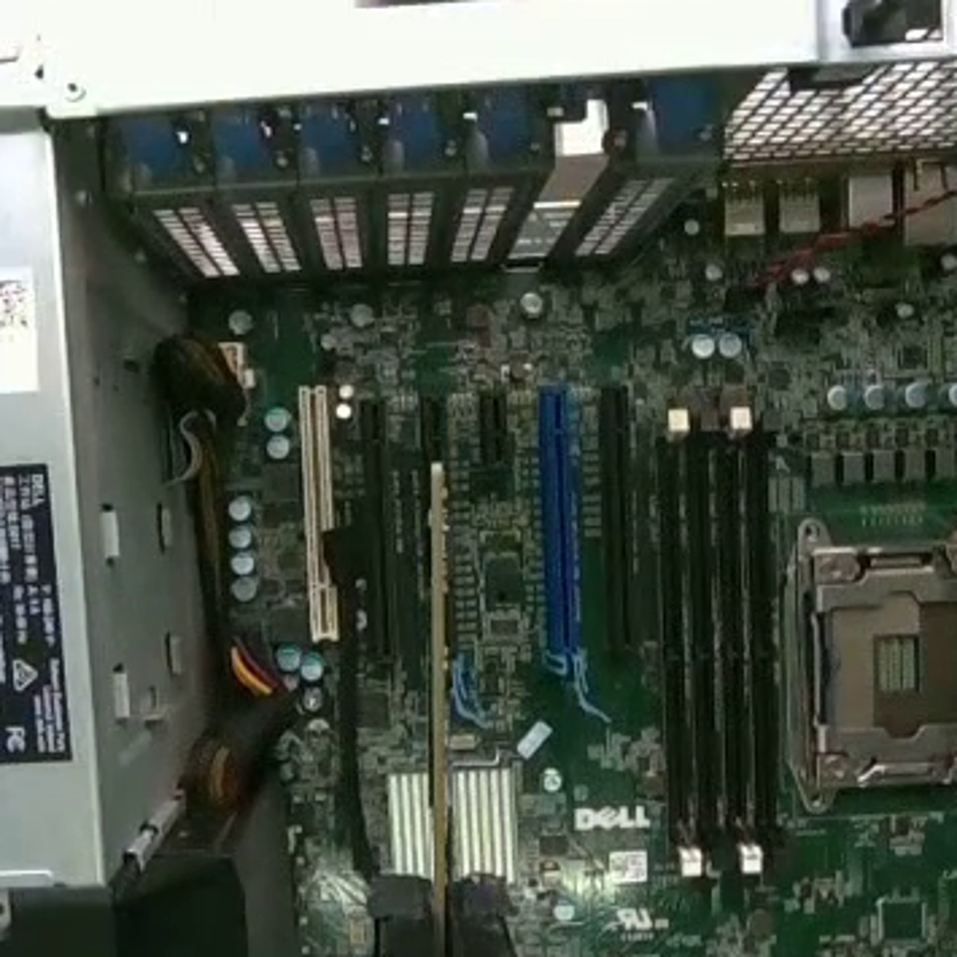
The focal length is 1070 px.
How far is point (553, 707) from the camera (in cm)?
37.2
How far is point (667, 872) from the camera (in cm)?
37.5
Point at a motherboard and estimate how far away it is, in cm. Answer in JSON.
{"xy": [793, 502], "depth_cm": 36.5}
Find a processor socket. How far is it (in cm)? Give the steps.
Position in the image: (896, 651)
Endpoints: (893, 546), (901, 785)
Apparent size = sqrt((901 - 893)**2 + (785 - 546)**2) = 239 px
Physical size ~ 8.3 cm
Depth = focal length * physical size / apparent size = 1070 * 8.3 / 239 = 37.2 cm
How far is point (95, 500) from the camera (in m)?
0.24
